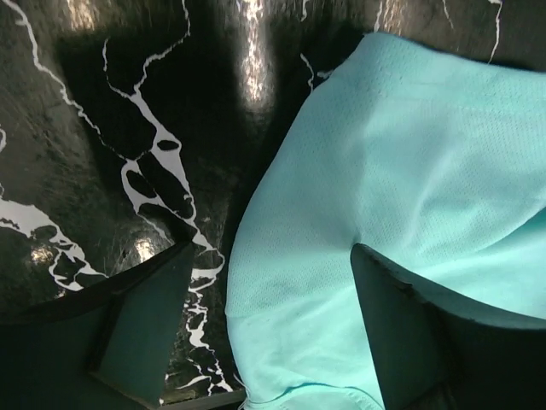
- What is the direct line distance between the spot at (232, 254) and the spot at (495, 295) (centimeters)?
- 16 cm
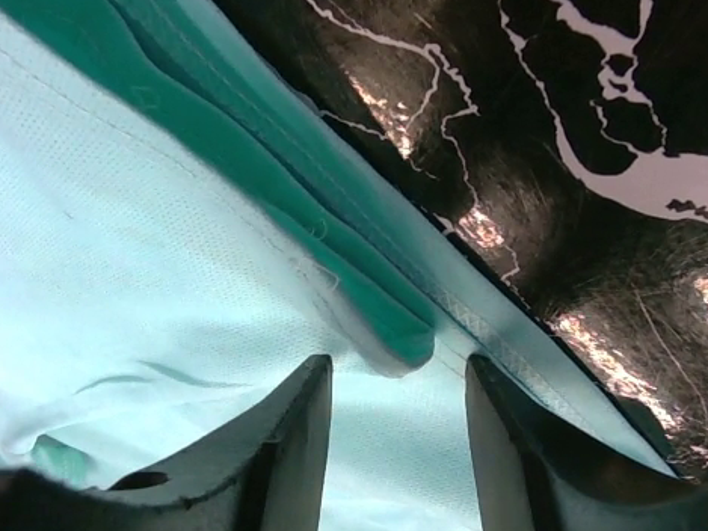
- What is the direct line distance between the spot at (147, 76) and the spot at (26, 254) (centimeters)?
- 10 cm
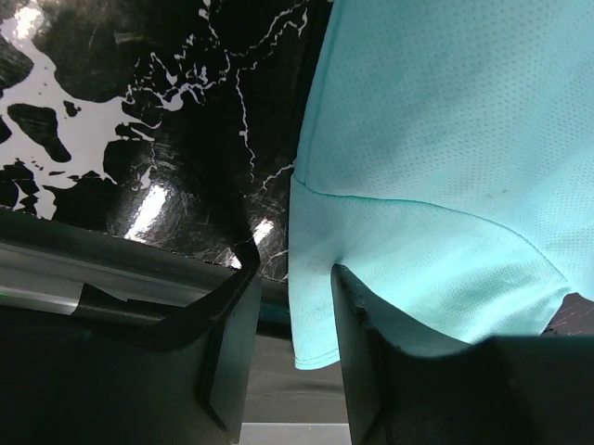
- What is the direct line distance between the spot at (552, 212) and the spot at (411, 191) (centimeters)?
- 7 cm
